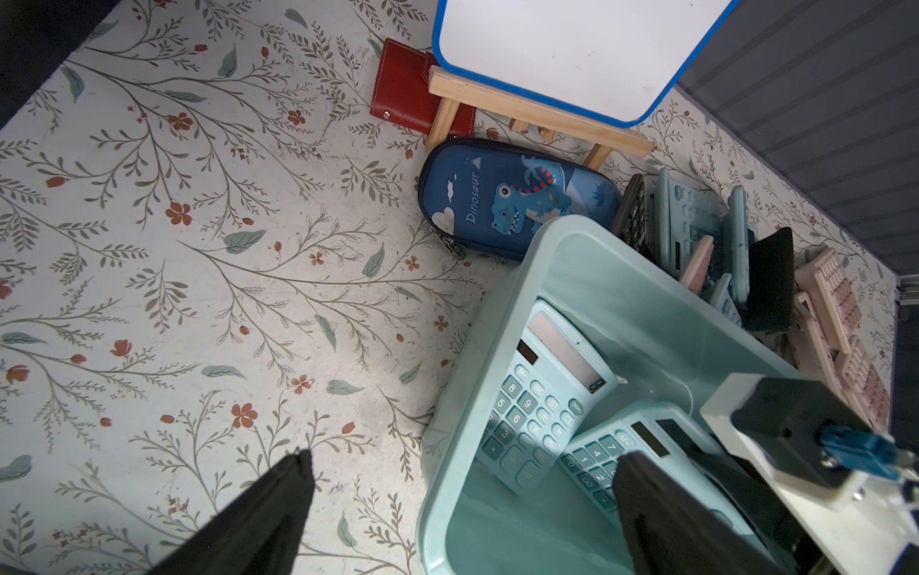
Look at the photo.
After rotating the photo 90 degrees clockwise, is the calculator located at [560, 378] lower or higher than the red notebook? Lower
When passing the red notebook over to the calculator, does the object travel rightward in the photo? Yes
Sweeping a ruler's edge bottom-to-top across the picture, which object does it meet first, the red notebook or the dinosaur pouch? The dinosaur pouch
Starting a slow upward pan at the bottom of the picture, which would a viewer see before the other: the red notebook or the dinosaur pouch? The dinosaur pouch
